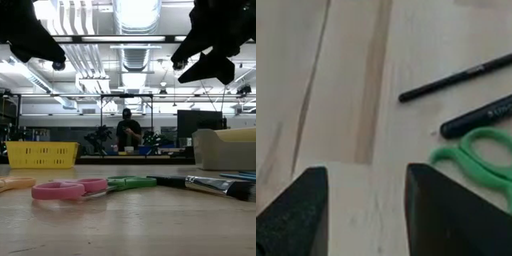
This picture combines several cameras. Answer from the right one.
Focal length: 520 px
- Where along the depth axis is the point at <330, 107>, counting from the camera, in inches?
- 12.7 in
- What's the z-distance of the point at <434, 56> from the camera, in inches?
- 13.7 in
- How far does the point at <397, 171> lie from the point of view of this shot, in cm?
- 30.2 cm
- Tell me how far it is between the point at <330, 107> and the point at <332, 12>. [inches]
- 3.3 in
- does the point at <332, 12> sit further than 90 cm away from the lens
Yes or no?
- No
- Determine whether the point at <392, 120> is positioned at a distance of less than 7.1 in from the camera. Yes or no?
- No
